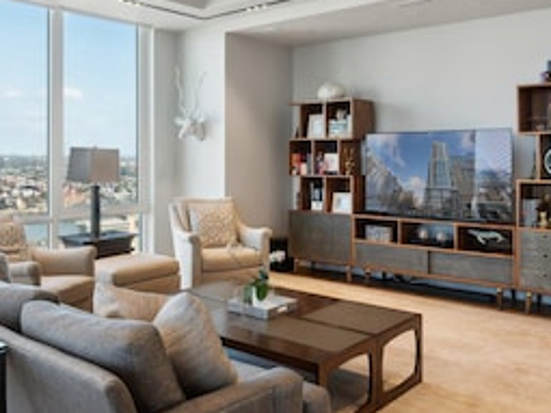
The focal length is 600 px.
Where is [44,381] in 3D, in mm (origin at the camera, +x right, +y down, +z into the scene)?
(-759, 563, 1954)

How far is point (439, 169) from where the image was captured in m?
5.99

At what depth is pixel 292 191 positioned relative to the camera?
747 centimetres

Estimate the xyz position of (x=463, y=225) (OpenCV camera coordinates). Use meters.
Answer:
(1.74, 0.15, 5.89)

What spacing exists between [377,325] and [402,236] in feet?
9.45

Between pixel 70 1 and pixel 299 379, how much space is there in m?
4.48

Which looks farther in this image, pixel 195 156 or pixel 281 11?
pixel 195 156

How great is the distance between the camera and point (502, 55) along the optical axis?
5873 millimetres

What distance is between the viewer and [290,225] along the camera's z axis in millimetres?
7067

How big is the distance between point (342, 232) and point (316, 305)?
9.06 feet

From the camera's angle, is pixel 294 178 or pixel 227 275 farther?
pixel 294 178

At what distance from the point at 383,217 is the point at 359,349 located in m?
3.30

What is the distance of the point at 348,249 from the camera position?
661cm

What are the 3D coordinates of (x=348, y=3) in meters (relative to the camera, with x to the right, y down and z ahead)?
(0.65, -1.85, 5.37)

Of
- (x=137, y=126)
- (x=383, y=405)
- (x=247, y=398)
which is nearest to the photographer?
(x=247, y=398)

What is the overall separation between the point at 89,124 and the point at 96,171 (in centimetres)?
105

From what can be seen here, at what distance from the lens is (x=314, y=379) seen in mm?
3005

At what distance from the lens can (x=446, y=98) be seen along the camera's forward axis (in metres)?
6.23

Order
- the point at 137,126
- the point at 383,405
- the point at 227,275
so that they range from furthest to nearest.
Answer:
the point at 137,126
the point at 227,275
the point at 383,405

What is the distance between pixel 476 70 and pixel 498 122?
557 millimetres

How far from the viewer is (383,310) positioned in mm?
3912

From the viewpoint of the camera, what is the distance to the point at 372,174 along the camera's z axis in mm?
6469
